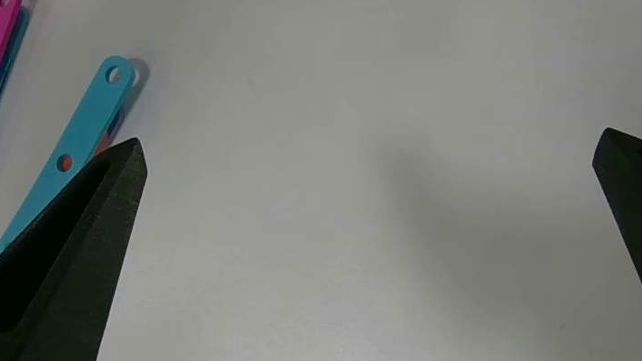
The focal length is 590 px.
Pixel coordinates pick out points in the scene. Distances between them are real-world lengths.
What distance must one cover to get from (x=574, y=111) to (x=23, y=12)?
11.53 inches

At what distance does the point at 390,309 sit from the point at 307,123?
91 mm

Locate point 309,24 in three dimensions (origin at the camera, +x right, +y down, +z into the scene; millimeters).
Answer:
(-5, -74, 279)

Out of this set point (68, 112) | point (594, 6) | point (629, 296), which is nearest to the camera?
point (629, 296)

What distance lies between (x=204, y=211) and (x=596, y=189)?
0.17 meters

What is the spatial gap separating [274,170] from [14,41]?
0.17m

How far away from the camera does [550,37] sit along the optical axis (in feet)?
0.81

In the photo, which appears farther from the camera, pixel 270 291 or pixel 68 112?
pixel 68 112

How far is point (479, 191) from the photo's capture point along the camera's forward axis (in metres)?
0.24

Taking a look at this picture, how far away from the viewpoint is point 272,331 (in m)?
0.26

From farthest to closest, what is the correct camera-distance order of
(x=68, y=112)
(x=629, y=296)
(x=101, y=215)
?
(x=68, y=112), (x=629, y=296), (x=101, y=215)

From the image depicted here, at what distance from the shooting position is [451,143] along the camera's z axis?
250mm

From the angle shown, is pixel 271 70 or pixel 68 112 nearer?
pixel 271 70

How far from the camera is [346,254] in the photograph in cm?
25.3

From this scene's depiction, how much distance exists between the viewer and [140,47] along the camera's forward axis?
303 mm

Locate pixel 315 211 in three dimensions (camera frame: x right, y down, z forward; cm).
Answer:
(-0.2, 1.4, 26.0)

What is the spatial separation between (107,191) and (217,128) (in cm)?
17.9

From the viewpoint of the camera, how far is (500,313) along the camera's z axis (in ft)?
0.76

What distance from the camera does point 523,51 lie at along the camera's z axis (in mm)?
249

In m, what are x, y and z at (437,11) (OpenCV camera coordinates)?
(0.052, -0.076, 0.263)

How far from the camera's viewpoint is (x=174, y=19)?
0.30 metres

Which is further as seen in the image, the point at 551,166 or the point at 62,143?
the point at 62,143

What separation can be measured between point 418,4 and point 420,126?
5.8 centimetres
